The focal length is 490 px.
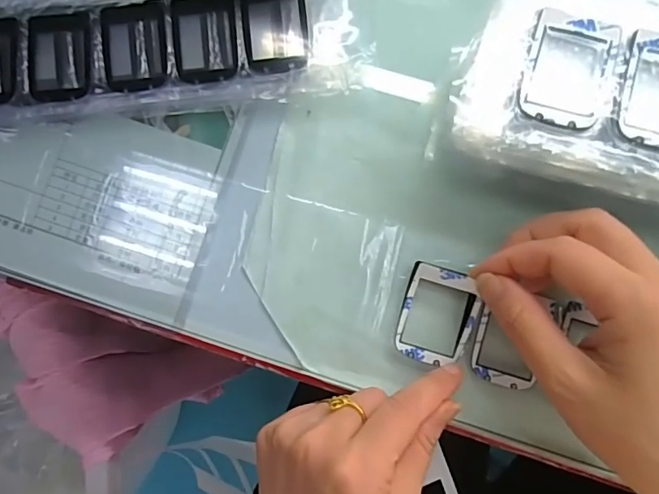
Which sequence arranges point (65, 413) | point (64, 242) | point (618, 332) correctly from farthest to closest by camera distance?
point (65, 413) → point (64, 242) → point (618, 332)

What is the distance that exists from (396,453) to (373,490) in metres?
0.02

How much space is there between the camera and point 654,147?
0.23 metres

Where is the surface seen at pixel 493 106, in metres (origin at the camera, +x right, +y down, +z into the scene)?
(0.071, -0.062, 0.228)

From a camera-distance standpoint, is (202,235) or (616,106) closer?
(616,106)

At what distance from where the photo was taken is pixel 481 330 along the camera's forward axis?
0.876ft

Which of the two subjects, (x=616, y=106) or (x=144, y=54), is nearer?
(x=616, y=106)

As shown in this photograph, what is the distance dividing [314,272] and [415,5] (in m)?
0.16

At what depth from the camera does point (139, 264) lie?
10.46 inches

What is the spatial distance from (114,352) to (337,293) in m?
0.30

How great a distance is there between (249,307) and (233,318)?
0.01 m

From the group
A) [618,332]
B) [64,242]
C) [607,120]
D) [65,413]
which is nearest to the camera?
[618,332]

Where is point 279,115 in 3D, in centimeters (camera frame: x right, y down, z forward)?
(-3.0, -7.6, 28.3)

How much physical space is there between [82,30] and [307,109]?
138 millimetres

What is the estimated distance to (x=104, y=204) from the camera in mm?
270

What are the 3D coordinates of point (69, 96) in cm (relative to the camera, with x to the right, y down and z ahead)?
(-14.8, -8.5, 26.4)

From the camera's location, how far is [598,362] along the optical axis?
0.686ft

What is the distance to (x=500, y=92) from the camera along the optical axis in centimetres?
22.7

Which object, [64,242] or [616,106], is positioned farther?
[64,242]

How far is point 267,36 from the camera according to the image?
0.910 feet

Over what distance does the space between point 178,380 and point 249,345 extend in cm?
28.7

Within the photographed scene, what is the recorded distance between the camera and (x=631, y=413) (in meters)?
0.20

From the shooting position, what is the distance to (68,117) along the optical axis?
267 millimetres
